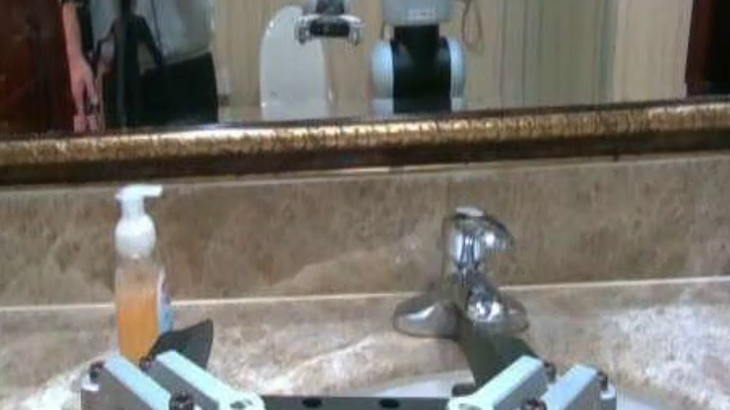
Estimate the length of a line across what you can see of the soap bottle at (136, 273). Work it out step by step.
Physical span ~ 4.3 cm
Edges: (115, 274), (163, 272)
Span in pixels = sqrt((163 - 115)**2 + (274 - 272)**2) = 48 px
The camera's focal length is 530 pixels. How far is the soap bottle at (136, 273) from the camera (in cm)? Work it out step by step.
Distance = focal length * physical span / span in pixels = 530 * 4.3 / 48 = 47.5 cm
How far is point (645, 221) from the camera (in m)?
0.58
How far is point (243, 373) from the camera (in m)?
0.49
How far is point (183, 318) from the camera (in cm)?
58.4
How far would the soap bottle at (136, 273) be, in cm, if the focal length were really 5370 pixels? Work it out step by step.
Distance = focal length * physical span / span in pixels = 5370 * 4.3 / 48 = 481.1 cm
